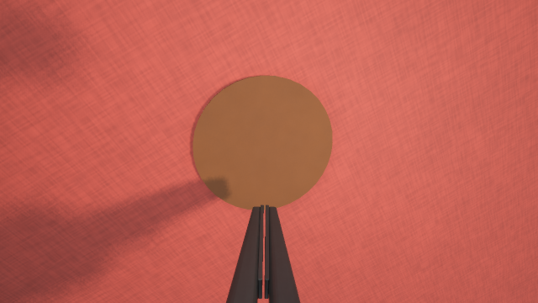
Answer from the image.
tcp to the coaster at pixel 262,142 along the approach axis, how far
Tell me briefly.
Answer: 46 millimetres from the fingertips.
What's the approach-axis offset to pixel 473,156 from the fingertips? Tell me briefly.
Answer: Approximately 78 millimetres.
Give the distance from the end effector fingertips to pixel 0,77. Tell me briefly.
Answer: 162 millimetres from the fingertips.
